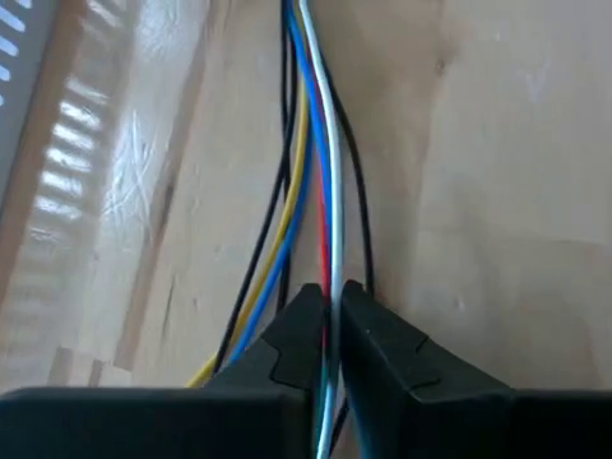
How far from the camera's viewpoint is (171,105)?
0.559 ft

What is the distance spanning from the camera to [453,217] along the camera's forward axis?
116mm

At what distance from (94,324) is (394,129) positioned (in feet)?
0.44

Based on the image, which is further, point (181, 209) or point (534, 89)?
point (181, 209)

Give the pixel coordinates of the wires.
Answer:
(328, 276)

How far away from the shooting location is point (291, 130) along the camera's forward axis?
5.60 inches

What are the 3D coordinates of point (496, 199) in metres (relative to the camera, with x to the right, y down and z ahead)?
(0.051, -0.008, 0.113)

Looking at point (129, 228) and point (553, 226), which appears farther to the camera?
point (129, 228)

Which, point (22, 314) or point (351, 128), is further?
point (22, 314)

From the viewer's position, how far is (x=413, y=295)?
115mm

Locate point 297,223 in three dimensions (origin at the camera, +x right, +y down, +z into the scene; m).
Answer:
(-0.003, -0.002, 0.133)

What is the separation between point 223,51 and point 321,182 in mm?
76

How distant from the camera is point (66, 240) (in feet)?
0.58

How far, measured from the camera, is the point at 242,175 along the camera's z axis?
0.15 meters

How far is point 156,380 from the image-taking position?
142 mm

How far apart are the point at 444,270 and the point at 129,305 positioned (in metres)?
0.11

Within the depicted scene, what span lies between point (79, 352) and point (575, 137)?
0.18 meters

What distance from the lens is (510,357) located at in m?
0.10
